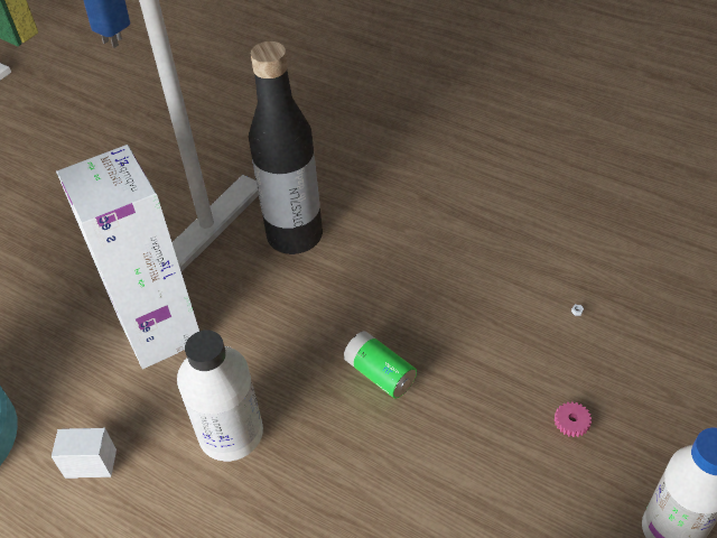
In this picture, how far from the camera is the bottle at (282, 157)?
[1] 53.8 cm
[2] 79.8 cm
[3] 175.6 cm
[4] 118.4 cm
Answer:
2
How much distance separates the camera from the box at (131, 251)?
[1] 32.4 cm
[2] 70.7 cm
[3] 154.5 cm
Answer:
2
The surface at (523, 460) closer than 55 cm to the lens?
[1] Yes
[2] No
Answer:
2
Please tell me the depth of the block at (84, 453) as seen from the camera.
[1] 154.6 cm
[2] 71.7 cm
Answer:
2
